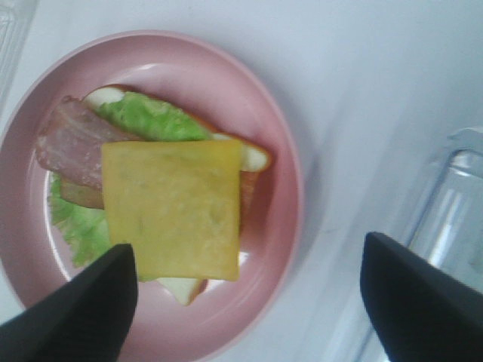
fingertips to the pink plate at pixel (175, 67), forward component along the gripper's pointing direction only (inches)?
5.9 in
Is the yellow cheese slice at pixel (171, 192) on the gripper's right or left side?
left
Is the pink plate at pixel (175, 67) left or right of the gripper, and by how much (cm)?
4.0 cm to the left
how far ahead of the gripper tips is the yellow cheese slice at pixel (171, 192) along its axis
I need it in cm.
9.8 cm
